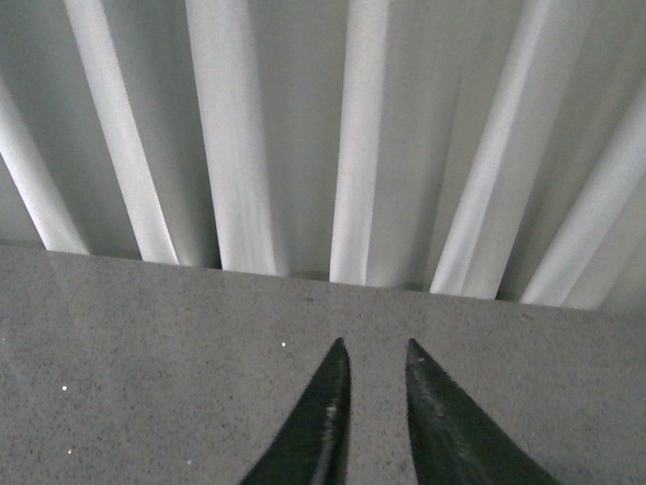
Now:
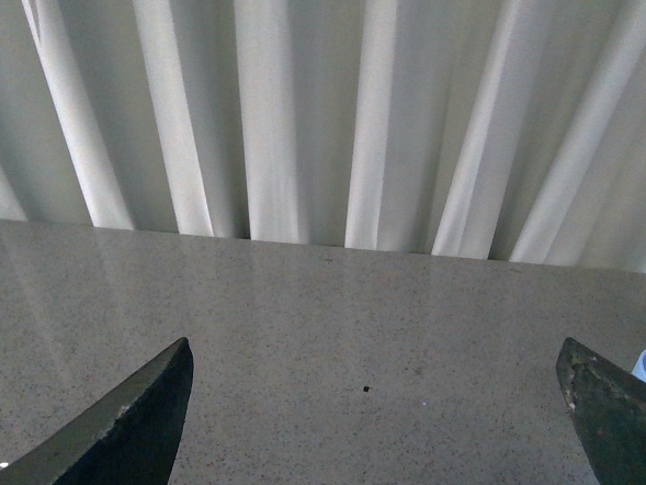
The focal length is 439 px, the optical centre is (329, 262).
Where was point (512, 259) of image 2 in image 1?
[524, 300]
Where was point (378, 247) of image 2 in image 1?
[368, 283]
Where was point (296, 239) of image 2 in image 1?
[273, 271]
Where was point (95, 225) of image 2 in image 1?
[48, 249]
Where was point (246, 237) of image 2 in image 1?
[217, 267]
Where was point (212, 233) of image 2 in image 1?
[177, 261]
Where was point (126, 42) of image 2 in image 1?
[60, 39]
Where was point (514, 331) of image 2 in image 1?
[525, 407]
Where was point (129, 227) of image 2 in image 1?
[84, 252]
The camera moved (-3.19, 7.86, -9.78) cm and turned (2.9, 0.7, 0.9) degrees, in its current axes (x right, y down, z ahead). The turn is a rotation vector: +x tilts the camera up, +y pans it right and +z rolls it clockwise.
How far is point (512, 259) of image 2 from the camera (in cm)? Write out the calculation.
In image 1: (524, 300)
Lens distortion: small
Corrected for the turn = (524, 300) rotated by (-2.9, -0.7, -0.9) degrees = (519, 319)
Disparity in y = 319 - 259 = 60 px
Pixels from centre = 319 - 262 = 57 px
Depth = (focal length × move down - pixels from centre × move ahead) / disparity = (439 × 7.86 - 57 × (-9.78)) / 60 = (3450.54 - (-557.46)) / 60 = 4008 / 60 = 66.8 cm
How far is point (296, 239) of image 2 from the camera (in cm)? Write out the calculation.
In image 1: (273, 271)
Lens distortion: small
Corrected for the turn = (273, 271) rotated by (-2.9, -0.7, -0.9) degrees = (268, 294)
Disparity in y = 294 - 239 = 55 px
Pixels from centre = 294 - 262 = 32 px
Depth = (focal length × move down - pixels from centre × move ahead) / disparity = (439 × 7.86 - 32 × (-9.78)) / 55 = (3450.54 - (-312.96)) / 55 = 3763.5 / 55 = 68.4 cm
